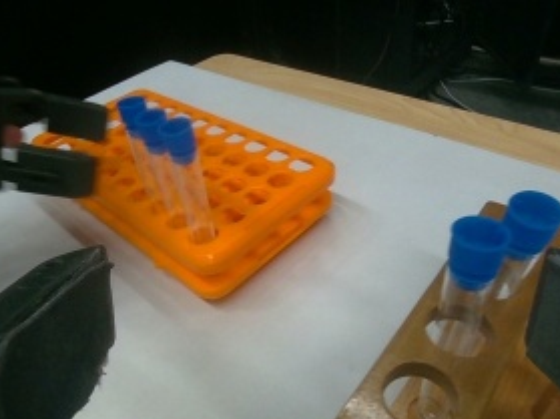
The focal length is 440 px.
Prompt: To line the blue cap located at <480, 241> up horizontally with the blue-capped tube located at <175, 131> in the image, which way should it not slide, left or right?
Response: right

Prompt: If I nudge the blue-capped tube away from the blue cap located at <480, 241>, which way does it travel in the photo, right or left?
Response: left

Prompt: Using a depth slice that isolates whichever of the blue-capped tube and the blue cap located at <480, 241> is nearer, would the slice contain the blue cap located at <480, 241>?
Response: yes

